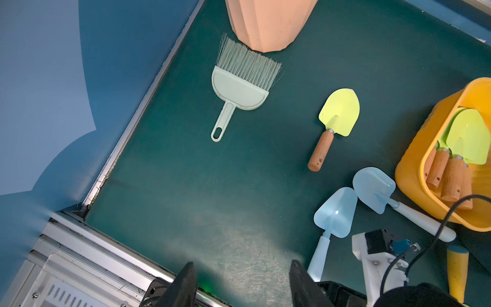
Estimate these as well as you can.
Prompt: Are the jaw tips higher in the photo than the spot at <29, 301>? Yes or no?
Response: Yes.

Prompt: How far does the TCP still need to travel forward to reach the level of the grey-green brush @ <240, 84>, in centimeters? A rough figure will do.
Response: That'd be 31 cm.

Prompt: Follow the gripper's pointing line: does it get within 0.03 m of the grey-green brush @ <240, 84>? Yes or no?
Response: no

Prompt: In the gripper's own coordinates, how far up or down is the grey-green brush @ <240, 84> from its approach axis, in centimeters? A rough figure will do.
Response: Move the gripper 6 cm up.

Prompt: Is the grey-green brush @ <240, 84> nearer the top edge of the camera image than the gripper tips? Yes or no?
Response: Yes.

